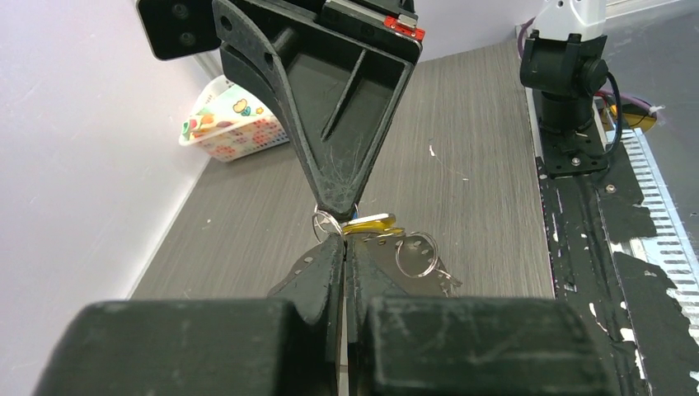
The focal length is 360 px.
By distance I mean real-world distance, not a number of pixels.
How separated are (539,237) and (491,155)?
15.7cm

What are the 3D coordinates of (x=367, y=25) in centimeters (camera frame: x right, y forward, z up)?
(0.8, 16.0, 7.9)

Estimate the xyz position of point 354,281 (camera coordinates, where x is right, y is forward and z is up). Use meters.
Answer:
(0.001, 0.094, -0.021)

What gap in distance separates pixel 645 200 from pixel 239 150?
27.94 inches

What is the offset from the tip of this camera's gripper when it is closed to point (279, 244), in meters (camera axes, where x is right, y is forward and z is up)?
(-0.117, 0.454, -0.057)

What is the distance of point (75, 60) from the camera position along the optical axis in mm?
652

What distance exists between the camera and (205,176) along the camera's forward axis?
84.1cm

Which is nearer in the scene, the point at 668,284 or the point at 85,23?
the point at 668,284

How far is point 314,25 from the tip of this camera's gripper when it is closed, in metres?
0.101

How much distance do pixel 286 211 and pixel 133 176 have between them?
1.155 feet

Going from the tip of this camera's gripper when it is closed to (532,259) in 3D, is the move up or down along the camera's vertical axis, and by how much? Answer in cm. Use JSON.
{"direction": "down", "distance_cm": 5.2}

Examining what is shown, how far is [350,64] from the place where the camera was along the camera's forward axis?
0.564 ft

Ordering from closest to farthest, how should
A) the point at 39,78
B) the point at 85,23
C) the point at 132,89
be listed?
the point at 39,78 < the point at 85,23 < the point at 132,89

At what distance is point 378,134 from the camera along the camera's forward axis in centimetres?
15.9

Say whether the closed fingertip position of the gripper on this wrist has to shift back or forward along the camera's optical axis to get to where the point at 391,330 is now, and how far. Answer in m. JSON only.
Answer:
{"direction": "back", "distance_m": 0.116}

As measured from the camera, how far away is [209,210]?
74.4cm

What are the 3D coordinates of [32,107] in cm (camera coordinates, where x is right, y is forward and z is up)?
(-52.9, 58.8, 15.5)

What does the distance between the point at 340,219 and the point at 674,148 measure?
501 millimetres

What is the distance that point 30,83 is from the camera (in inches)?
23.14

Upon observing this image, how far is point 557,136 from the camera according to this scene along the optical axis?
1.643ft

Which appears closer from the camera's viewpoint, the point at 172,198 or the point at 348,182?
the point at 348,182

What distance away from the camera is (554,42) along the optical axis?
41.1 cm

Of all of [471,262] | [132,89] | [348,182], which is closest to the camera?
[348,182]

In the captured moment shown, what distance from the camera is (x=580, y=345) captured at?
32 millimetres

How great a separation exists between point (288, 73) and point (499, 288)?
1.176ft

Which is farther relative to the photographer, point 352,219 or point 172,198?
point 172,198

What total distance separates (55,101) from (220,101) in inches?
10.84
